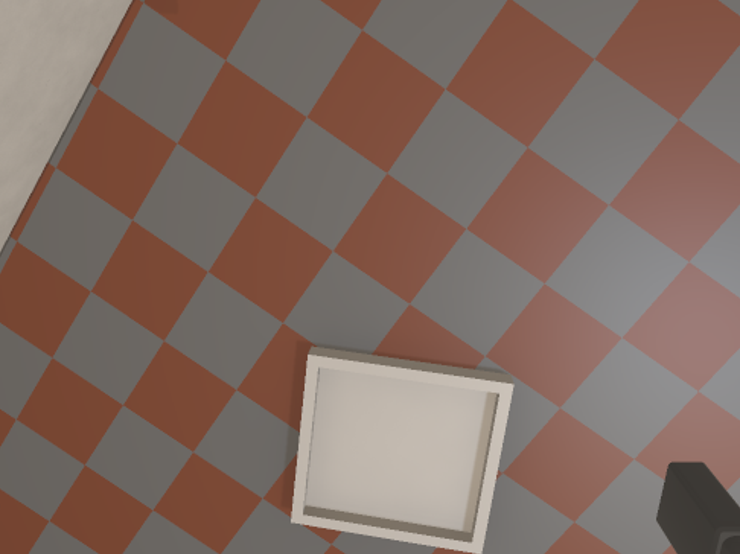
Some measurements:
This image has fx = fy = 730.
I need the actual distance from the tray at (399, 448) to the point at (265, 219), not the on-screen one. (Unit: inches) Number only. 5.2
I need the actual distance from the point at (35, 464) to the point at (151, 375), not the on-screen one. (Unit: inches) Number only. 3.6
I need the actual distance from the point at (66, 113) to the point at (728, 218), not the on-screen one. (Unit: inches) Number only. 38.2
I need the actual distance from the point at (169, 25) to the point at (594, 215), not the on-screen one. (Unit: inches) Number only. 8.3
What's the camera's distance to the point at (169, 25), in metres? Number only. 0.330
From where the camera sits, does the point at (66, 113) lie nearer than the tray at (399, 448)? Nope.
